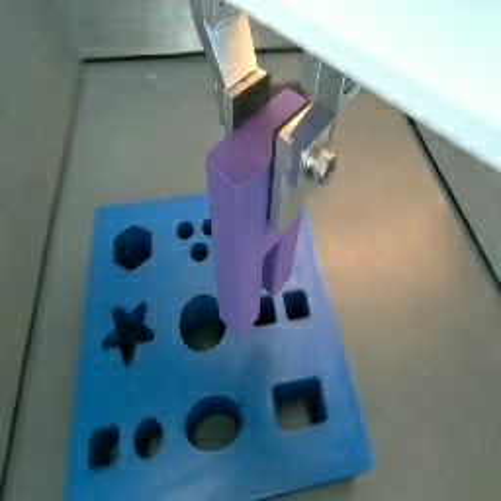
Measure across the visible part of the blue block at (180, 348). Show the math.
Actual span ≈ 22.7 cm
Opposite edges: (81, 348), (341, 348)
Span in the image = 341 - 81 = 260 px
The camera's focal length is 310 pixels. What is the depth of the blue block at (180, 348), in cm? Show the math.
Depth = focal length · actual span / span in the image = 310 · 22.7 / 260 = 27.1 cm
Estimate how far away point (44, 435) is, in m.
0.28
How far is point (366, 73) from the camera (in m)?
0.07
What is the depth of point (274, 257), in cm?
19.2
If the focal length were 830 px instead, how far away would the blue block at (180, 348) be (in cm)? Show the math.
Depth = focal length · actual span / span in the image = 830 · 22.7 / 260 = 72.5 cm
